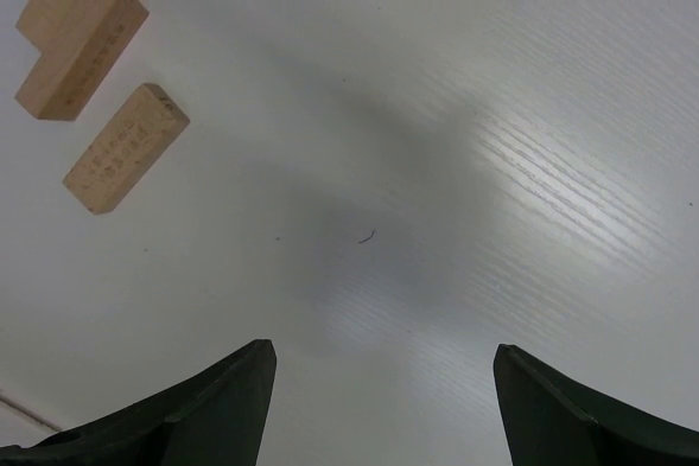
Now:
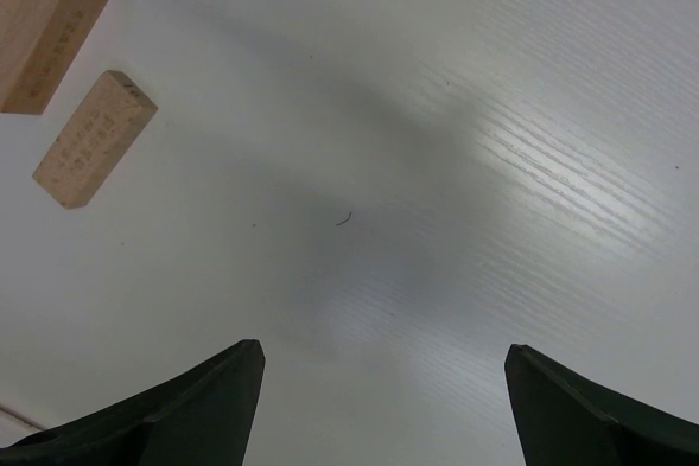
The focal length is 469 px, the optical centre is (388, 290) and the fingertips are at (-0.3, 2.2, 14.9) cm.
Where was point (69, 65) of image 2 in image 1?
[105, 75]
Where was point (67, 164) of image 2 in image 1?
[97, 171]
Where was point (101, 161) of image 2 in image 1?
[132, 170]
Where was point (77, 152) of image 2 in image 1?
[109, 160]
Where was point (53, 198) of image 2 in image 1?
[82, 204]
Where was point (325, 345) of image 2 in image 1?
[333, 350]
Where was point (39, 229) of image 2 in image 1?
[64, 232]
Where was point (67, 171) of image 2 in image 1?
[97, 178]
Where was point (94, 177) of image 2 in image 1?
[123, 185]
